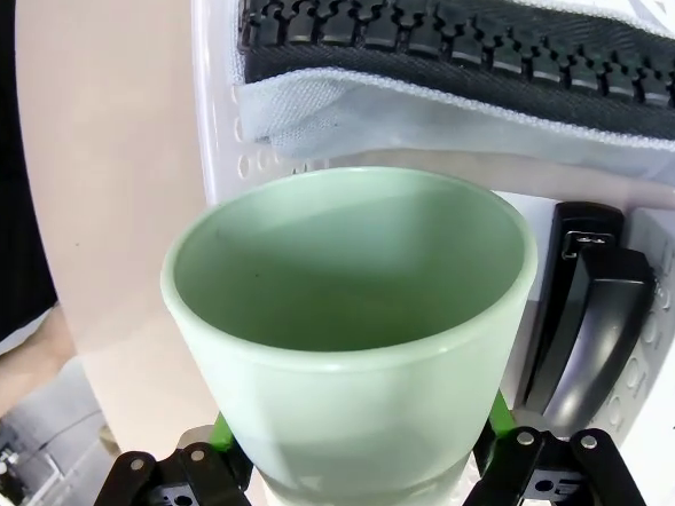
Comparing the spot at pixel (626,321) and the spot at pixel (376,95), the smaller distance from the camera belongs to the spot at pixel (376,95).
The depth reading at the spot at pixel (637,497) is 3in.
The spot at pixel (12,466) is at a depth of 89in.
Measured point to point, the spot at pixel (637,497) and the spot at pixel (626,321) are 3in apart.
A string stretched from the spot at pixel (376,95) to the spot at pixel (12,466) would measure 151in.
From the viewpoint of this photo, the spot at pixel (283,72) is 3in away.
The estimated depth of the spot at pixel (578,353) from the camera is 5in.
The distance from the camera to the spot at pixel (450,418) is 3in.
